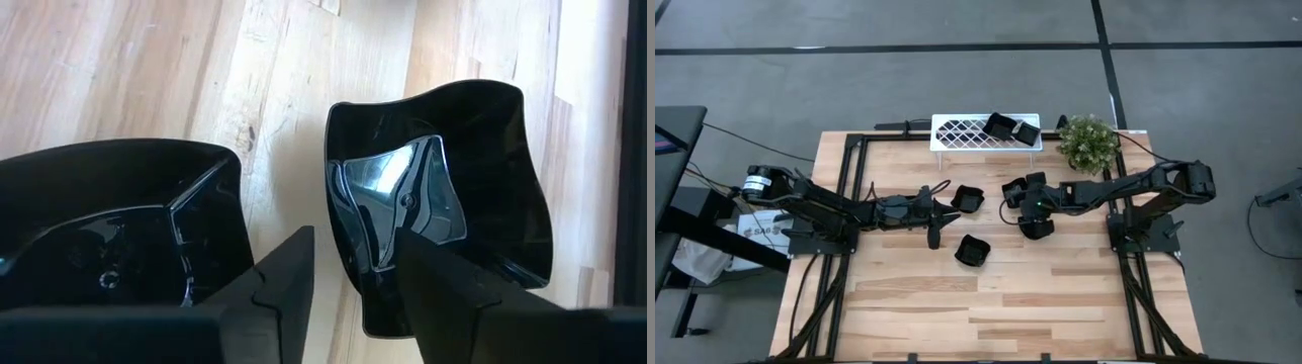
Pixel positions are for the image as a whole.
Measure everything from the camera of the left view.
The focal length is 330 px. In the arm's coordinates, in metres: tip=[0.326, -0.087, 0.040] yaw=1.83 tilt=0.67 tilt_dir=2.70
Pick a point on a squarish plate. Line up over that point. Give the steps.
Squarish plate: at (444, 192)
Going straight down, the gripper lands at: (335, 238)
Offset right in the picture ≈ 0.043 m
Offset up in the picture ≈ 0.019 m
Picture right, in the arm's axes = (cos(yaw), sin(yaw)) = (cos(1.83), sin(1.83)) = (-0.256, 0.967)
Picture up, in the arm's axes = (-sin(yaw), cos(yaw)) = (-0.967, -0.256)
Move = offset right × picture right + offset up × picture up = 0.043 × (-0.256, 0.967) + 0.019 × (-0.967, -0.256) = (-0.029, 0.037) m
Target = tip + move = (0.326, -0.087) + (-0.029, 0.037) = (0.297, -0.050) m
Distance to move = √((-0.029)² + 0.037²) = 0.047 m
Lined up before the move (within 0.02 m)? 0.047 ≥ 0.02, so no
